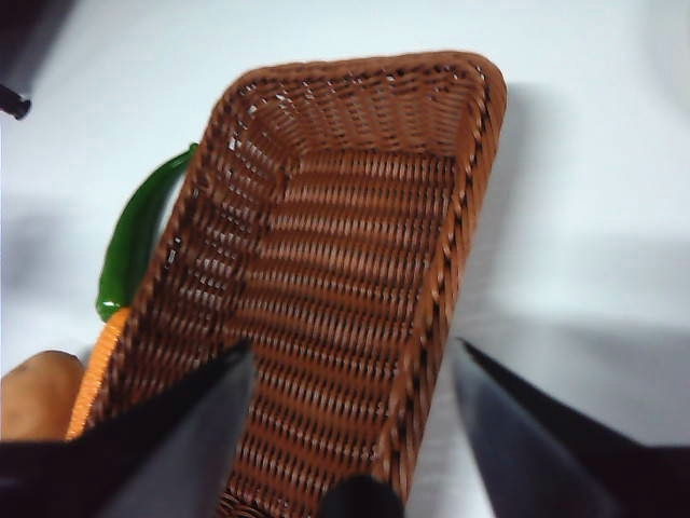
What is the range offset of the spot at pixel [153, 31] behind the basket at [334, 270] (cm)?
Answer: 22.7
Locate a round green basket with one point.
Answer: not in this picture
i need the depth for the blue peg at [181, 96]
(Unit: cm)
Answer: blue peg not visible
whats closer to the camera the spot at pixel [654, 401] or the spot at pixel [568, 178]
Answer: spot at pixel [654, 401]
